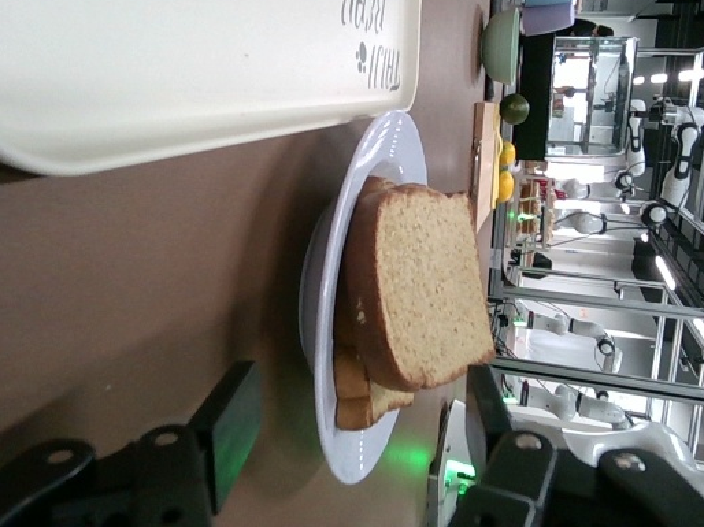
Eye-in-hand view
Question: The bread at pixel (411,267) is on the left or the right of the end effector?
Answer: For the bread at pixel (411,267), it's right.

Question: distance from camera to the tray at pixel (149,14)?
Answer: That's 6.2 in.

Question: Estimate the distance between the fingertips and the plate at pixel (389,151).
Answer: approx 7.4 in

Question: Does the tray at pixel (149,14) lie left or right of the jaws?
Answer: My answer: left.

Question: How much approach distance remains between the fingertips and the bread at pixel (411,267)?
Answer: 4.5 in or so.

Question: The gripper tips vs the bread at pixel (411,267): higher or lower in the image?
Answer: The gripper tips are lower in the image.

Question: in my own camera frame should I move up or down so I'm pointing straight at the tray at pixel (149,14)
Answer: Up from the camera's view.

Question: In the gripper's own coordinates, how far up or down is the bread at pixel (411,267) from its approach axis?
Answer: Around 0.8 in up, I think.

